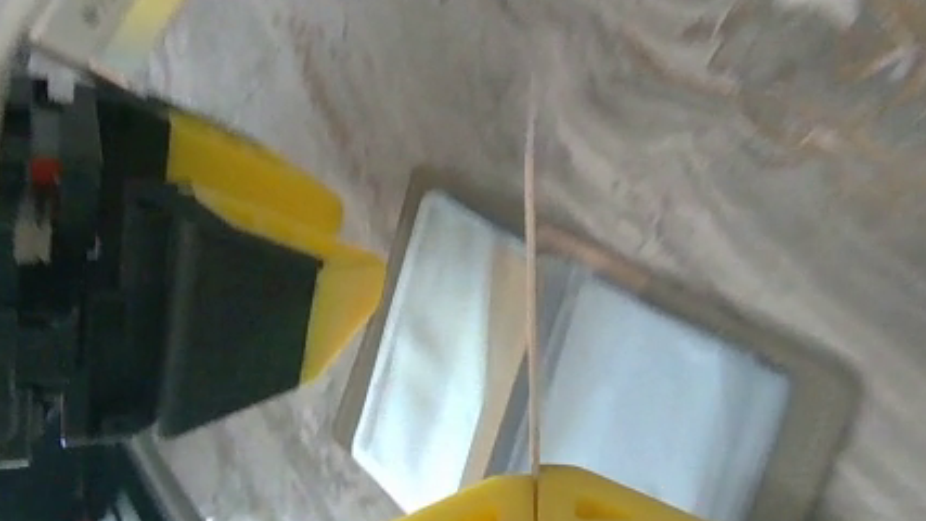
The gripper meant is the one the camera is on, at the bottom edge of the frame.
Q: Distance from the end of the fingers to the holder located at (673,385), please. In centimetres, please. Tell me briefly.
A: Close to 12.4 centimeters.
